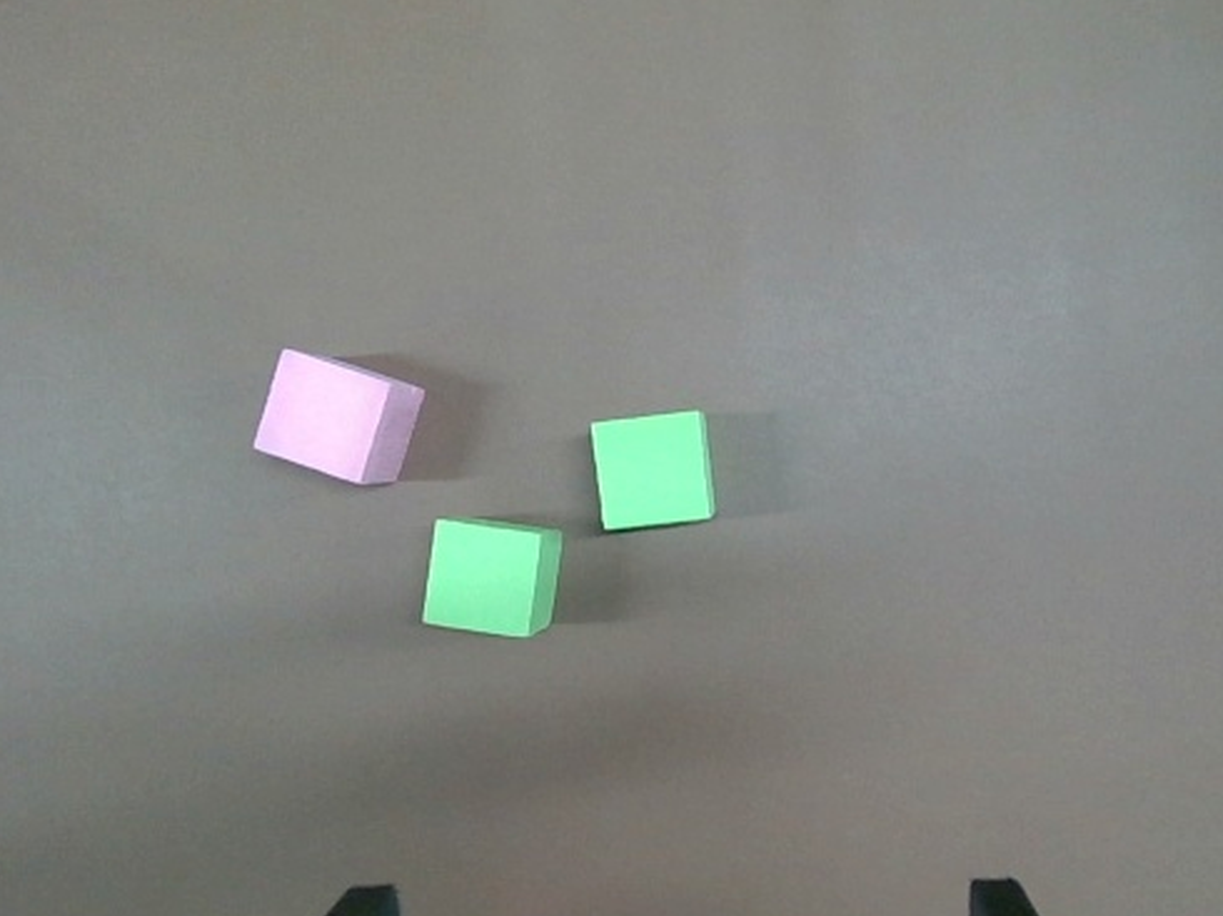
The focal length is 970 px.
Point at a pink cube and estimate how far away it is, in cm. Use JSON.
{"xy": [338, 420], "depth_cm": 52.9}
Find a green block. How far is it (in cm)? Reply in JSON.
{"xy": [492, 570], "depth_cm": 53.5}
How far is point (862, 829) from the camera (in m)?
0.611
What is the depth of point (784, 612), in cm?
59.9
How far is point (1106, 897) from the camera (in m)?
0.613
